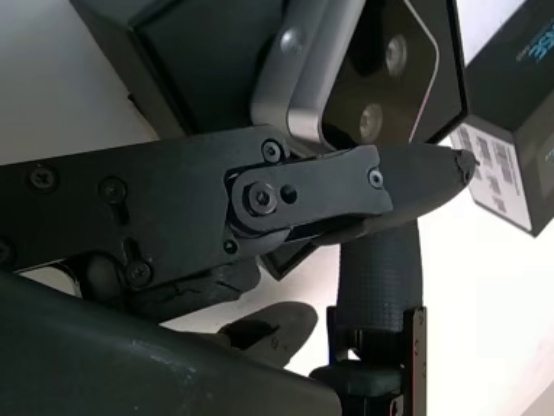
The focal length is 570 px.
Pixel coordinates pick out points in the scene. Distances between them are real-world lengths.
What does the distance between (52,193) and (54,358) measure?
2.6 cm

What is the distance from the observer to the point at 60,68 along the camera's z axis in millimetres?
145

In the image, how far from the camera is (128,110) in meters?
0.161

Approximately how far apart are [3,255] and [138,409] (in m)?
0.027

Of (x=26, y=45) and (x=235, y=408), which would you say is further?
(x=26, y=45)

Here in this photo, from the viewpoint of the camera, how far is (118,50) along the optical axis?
130 mm

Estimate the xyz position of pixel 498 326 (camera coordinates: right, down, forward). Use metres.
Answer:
(0.160, 0.086, 0.402)

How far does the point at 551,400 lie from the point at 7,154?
62.5cm

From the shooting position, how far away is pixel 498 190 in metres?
0.250

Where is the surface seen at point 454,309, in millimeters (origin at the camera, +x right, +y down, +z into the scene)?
(110, 63, 344)

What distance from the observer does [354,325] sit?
14.1cm

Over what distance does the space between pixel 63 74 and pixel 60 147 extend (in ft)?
0.063

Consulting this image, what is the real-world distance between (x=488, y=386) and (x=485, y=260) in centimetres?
16.9

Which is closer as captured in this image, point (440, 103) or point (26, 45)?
point (26, 45)

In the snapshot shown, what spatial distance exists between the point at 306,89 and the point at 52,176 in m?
0.064

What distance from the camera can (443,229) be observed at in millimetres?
292

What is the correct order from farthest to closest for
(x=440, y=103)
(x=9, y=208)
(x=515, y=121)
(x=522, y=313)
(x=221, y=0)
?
1. (x=522, y=313)
2. (x=515, y=121)
3. (x=440, y=103)
4. (x=221, y=0)
5. (x=9, y=208)

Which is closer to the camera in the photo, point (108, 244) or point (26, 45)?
point (108, 244)

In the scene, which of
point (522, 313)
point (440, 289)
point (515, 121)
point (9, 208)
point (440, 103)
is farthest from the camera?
point (522, 313)

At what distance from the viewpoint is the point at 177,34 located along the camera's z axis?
117mm

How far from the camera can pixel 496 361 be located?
0.436 meters

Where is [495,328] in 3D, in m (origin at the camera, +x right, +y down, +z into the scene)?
(0.157, 0.087, 0.399)

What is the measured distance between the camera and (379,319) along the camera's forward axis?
0.456ft
